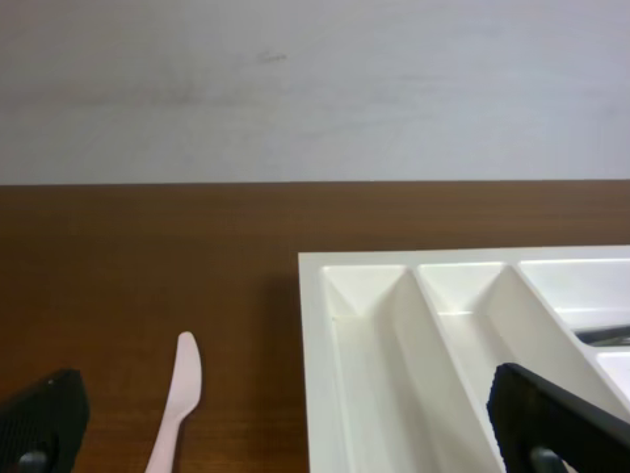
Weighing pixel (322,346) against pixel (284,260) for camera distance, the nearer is pixel (322,346).
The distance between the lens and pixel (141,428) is 26.8 centimetres.
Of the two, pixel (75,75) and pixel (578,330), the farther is pixel (75,75).
